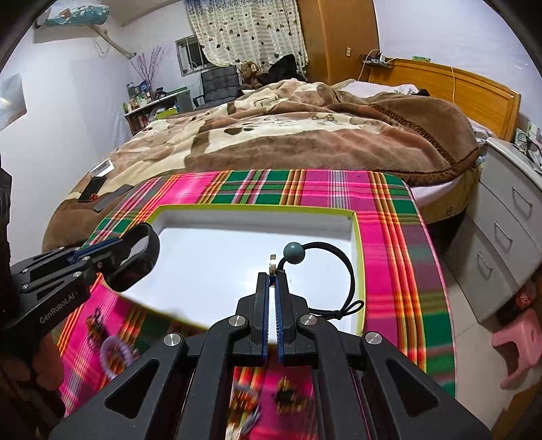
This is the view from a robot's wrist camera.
To slide the pink-and-green plaid cloth at pixel (407, 307) toward the centre of the photo, which side of it should you push on, right or left? Format: JSON
Answer: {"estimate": "right"}
To push the pink-and-green plaid cloth at pixel (407, 307) out of the shot without it ever being centred, should the camera turn right or left? Format: JSON
Answer: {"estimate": "left"}
